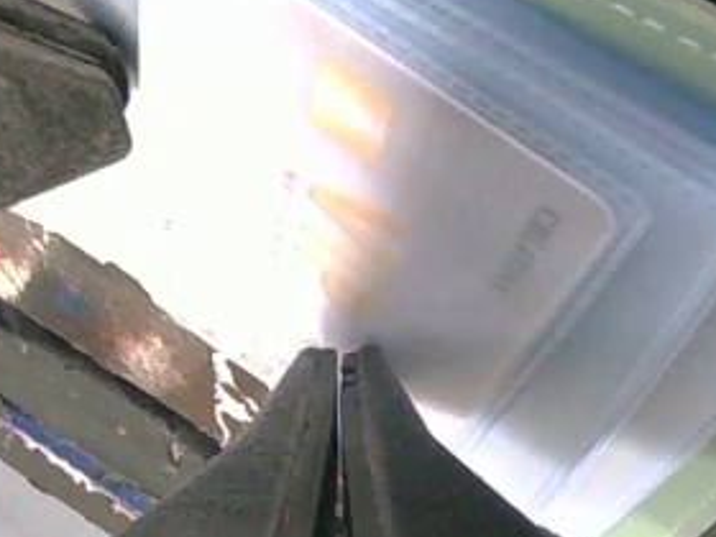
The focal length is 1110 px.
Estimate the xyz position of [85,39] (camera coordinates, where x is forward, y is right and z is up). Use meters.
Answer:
(0.135, -0.033, 0.028)

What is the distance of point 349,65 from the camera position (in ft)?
0.367

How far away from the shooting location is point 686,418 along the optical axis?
0.126 m

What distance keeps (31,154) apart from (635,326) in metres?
0.074

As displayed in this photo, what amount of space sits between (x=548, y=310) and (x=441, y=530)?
4.2 cm

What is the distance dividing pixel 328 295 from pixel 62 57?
45mm

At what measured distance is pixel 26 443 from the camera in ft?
1.167

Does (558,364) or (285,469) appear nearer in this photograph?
(285,469)

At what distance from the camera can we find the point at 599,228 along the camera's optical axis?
0.108m

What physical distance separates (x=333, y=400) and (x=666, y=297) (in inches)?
1.48

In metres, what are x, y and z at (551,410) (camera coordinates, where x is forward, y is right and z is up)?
(0.136, 0.024, -0.017)

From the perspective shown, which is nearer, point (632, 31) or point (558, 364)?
point (632, 31)

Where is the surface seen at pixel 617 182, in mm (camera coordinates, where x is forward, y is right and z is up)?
(103, 24, 8)

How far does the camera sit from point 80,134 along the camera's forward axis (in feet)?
0.445

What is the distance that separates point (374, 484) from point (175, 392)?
0.150 m

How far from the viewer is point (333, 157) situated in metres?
0.124

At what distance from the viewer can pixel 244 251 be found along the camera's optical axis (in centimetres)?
15.4

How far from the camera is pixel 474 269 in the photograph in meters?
0.123

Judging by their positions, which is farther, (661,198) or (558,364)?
(558,364)

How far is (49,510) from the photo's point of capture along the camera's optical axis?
1.376 feet
